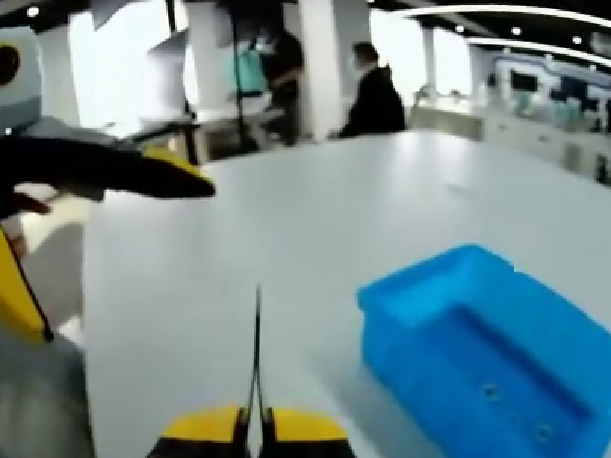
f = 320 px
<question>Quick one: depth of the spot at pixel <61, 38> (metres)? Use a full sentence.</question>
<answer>The spot at pixel <61, 38> is at a depth of 2.532 m.</answer>
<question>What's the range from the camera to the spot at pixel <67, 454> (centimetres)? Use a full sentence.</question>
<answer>The camera is separated from the spot at pixel <67, 454> by 11.9 cm.</answer>
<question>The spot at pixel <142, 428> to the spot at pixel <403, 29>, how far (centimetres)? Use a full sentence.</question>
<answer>A string stretched from the spot at pixel <142, 428> to the spot at pixel <403, 29> would measure 584.3 cm.</answer>
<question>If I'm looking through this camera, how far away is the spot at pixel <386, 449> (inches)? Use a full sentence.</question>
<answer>In camera coordinates, the spot at pixel <386, 449> has a depth of 5.5 in.</answer>
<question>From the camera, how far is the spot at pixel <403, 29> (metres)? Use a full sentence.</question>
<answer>The range from the camera to the spot at pixel <403, 29> is 4.473 m.</answer>
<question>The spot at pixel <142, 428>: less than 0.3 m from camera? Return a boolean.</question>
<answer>True</answer>
